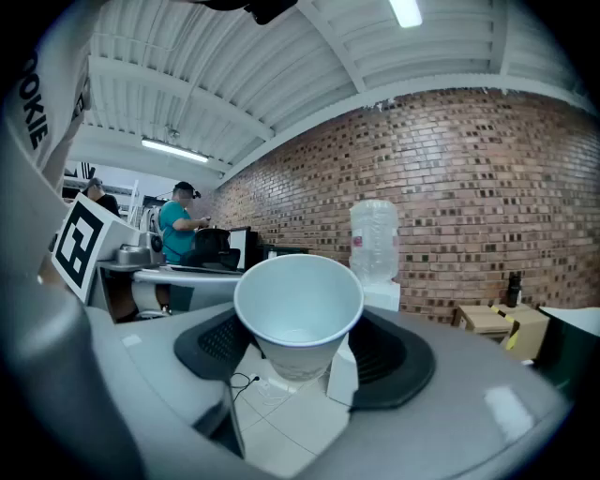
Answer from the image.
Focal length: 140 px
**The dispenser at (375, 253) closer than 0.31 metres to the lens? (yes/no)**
No.

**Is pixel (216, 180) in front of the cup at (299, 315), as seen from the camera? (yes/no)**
No.

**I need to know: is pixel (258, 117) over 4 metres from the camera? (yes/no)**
No.

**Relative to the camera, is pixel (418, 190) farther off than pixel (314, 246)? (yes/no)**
No.

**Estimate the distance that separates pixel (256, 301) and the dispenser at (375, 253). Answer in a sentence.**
It's about 0.68 metres.

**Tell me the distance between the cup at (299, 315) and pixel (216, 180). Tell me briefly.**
3.91 metres or so.

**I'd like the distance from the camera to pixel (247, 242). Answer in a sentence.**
The camera is 1.27 metres from pixel (247, 242).

